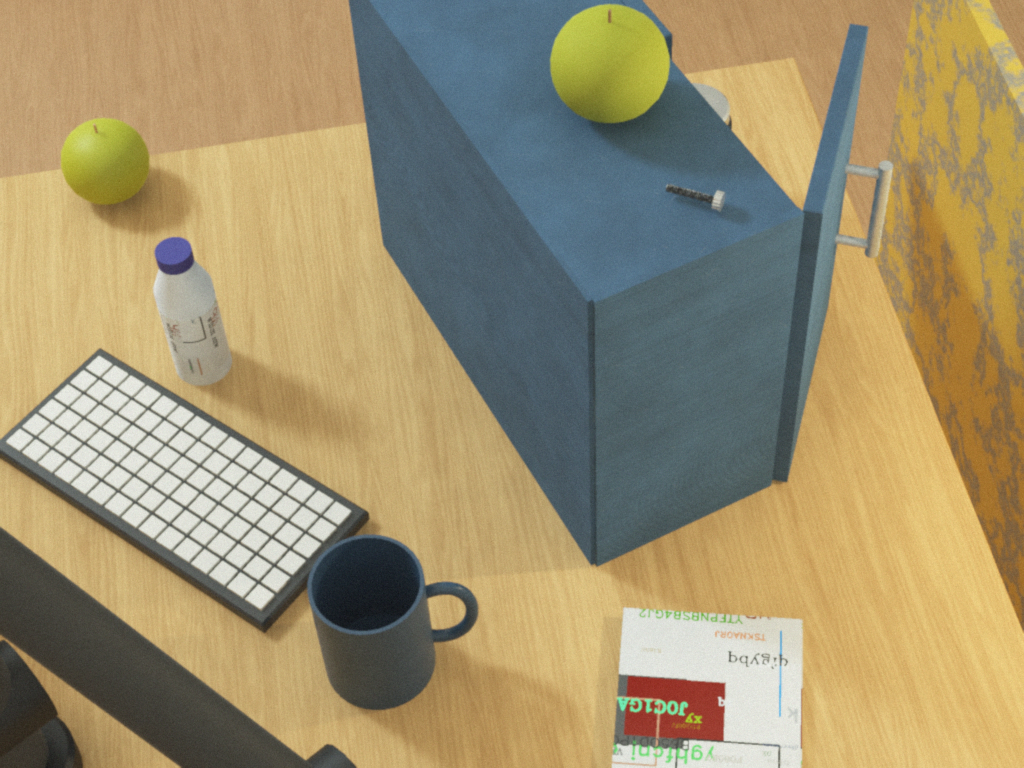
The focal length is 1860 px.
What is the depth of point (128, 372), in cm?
159.4
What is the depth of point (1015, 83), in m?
1.596
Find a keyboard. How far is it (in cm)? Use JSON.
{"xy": [181, 487], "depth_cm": 151.4}
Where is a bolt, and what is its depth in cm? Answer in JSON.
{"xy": [700, 196], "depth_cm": 126.0}
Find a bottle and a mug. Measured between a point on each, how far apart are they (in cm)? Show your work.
Bottle: pixel (190, 314), depth ≈ 152.7 cm
Mug: pixel (373, 600), depth ≈ 143.2 cm
Difference in the image plane ≈ 27.3 cm
Depth difference = 152.7 - 143.2 = 9.5 cm
Distance = sqrt(difference in the image plane^2 + depth difference^2) = sqrt(27.3^2 + 9.5^2) = 28.9 cm
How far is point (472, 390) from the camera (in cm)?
158.5
